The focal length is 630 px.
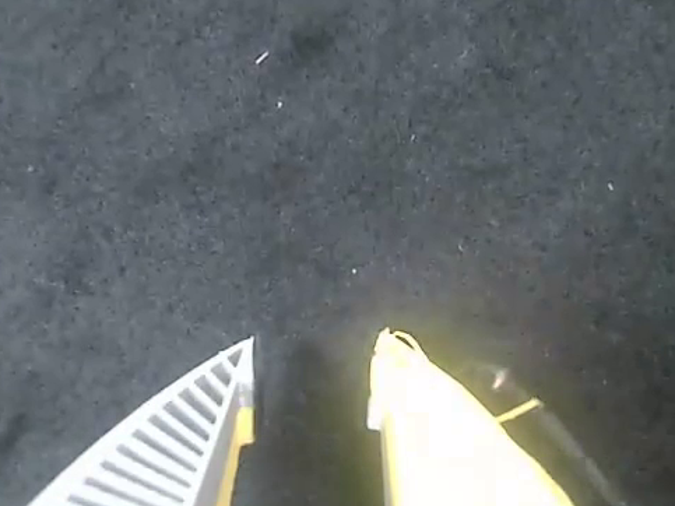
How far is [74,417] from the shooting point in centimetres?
13.1

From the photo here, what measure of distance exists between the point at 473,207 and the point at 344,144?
30 millimetres

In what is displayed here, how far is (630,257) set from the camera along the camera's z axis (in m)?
0.134

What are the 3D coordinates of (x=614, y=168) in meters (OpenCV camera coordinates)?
(0.058, -0.018, 0.135)

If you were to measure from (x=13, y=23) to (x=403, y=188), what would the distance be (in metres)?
0.090

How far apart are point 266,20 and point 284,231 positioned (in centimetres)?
4.5

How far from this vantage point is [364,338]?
0.133 meters

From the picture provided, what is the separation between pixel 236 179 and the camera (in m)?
0.134

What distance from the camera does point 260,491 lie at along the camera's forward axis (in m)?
0.131

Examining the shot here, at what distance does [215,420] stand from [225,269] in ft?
0.133

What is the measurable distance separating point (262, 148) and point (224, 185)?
0.011 m

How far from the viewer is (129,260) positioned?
13.3 cm

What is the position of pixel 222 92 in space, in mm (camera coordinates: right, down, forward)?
(-24, -34, 135)

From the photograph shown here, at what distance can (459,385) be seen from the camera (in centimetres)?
13.2

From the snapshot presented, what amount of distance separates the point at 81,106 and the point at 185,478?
8.5 cm

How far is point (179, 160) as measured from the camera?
0.134m

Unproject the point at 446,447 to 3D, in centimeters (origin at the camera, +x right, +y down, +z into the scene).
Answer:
(1.6, 2.9, 9.3)

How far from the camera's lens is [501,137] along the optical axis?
0.444 ft
